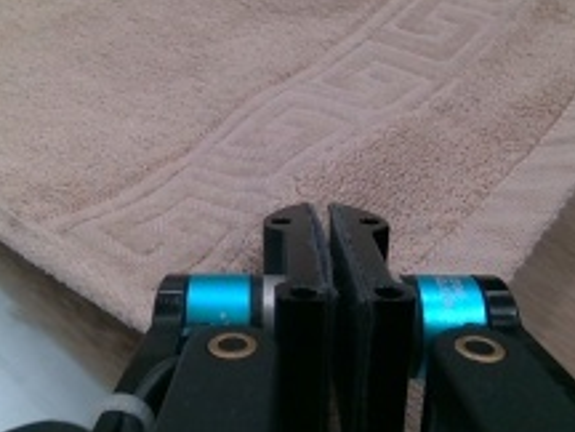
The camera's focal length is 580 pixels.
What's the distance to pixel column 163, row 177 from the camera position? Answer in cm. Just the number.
18.3
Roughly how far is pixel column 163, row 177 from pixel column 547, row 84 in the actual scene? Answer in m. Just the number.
0.145
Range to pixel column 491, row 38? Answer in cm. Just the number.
23.3
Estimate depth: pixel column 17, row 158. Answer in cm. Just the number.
18.3
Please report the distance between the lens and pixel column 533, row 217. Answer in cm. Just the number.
17.6
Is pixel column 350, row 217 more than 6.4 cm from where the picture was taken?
Yes.
